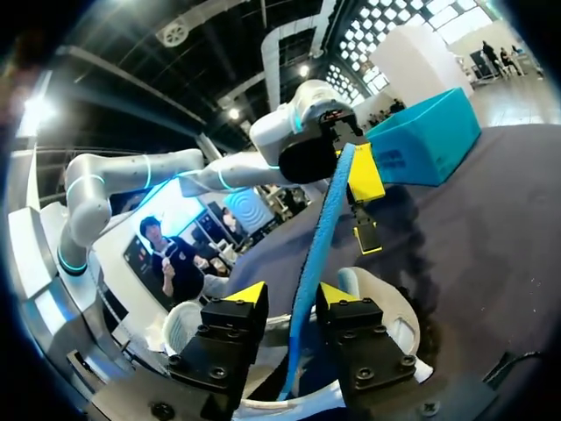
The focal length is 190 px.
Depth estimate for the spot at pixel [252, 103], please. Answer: 603 cm
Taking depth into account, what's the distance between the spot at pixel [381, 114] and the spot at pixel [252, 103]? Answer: 495 cm
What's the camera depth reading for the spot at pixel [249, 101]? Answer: 581 cm
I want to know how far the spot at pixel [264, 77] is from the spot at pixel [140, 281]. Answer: 662 cm
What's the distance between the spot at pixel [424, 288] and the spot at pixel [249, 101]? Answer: 734 cm
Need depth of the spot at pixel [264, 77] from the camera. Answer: 497 cm
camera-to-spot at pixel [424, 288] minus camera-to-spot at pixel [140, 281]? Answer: -192 cm
